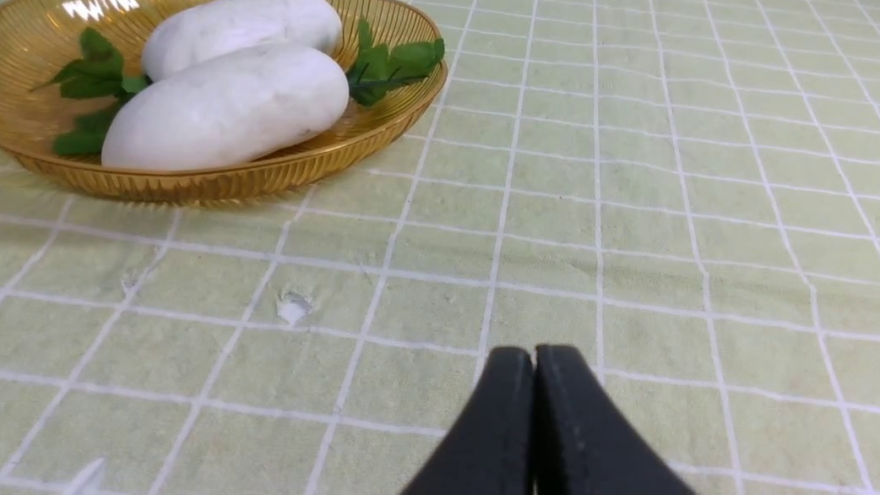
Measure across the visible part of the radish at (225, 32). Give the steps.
Actual span ≈ 11.3 cm
Opposite edges: (144, 45), (339, 15)
Span in the image = √((339 - 144)² + (45 - 15)²) = 197 px
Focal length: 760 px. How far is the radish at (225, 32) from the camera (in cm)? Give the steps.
Depth = focal length · actual span / span in the image = 760 · 11.3 / 197 = 43.6 cm
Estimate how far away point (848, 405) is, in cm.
30.7
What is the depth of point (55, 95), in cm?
42.4
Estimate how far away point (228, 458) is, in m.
0.26
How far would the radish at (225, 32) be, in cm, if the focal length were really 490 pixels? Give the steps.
Depth = focal length · actual span / span in the image = 490 · 11.3 / 197 = 28.1 cm
